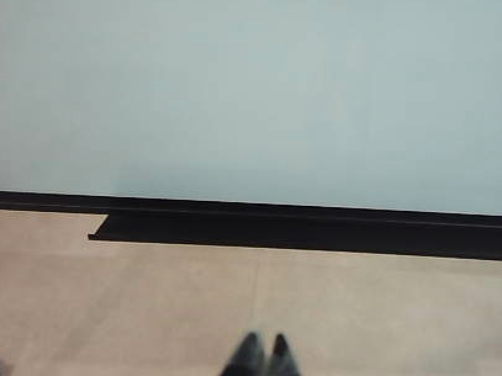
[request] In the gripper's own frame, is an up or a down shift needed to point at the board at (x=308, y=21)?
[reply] down
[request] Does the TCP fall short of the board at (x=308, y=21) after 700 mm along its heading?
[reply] no
